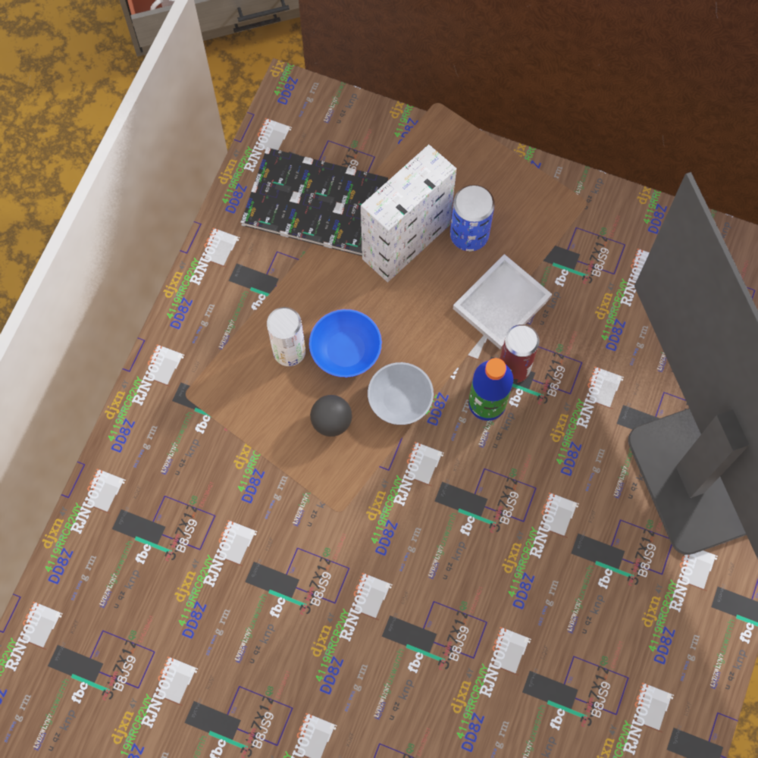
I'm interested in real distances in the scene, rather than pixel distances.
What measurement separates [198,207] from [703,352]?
4.081ft

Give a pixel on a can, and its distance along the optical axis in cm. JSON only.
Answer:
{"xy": [286, 336], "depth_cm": 204.2}

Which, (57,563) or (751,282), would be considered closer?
(57,563)

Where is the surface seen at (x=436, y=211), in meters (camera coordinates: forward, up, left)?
(2.140, 0.272, -0.094)

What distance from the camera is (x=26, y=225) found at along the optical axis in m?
3.224

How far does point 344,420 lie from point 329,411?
0.028 metres

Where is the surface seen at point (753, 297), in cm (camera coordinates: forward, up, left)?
(220.7, 13.6, -62.5)

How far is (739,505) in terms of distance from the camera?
1955 millimetres

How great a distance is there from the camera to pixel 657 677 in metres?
2.003

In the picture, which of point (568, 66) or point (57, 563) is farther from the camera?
point (568, 66)

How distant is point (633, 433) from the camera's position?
211.9cm

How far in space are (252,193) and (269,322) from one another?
12.33 inches

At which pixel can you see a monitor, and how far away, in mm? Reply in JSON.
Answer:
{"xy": [709, 378], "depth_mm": 1902}

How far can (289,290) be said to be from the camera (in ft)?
7.254

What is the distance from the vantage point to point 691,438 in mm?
2116

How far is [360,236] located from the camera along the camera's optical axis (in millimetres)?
2231

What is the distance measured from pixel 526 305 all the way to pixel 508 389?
0.224m

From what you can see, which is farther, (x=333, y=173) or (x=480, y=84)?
(x=480, y=84)

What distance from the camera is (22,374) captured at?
2.164m
